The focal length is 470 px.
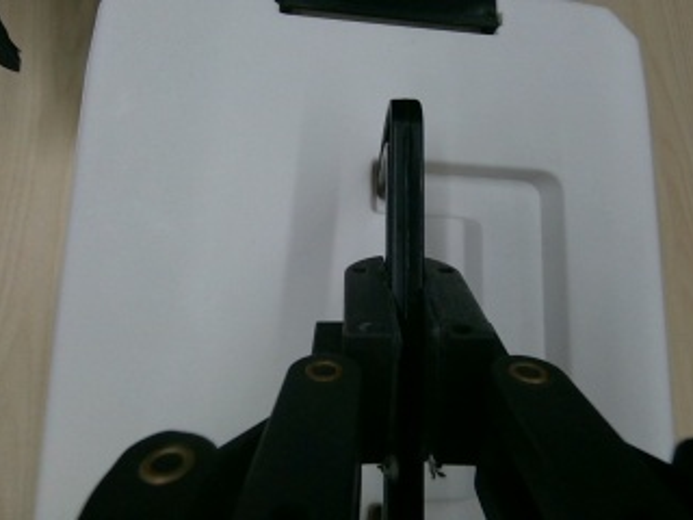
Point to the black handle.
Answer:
(406, 196)

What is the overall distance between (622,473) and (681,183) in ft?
1.214

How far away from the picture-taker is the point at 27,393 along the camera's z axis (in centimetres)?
25.5

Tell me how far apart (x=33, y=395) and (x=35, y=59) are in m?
0.204

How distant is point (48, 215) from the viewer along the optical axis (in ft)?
0.903

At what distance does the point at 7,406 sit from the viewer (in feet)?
0.827

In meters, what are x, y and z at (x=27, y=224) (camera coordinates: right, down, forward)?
(-0.185, -0.021, 0.272)

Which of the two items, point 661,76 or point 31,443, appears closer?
point 31,443

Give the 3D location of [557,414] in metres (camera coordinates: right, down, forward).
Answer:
(0.027, 0.020, 0.060)

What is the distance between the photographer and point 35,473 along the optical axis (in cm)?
24.7

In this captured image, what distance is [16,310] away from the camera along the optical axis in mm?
262

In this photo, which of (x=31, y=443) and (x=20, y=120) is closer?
(x=31, y=443)

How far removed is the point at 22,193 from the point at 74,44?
0.103 meters

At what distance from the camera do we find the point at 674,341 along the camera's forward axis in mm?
313

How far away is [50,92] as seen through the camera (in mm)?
291

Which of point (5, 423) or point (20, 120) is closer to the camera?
point (5, 423)

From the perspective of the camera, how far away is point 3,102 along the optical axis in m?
0.285

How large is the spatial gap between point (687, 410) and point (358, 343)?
33.1 cm
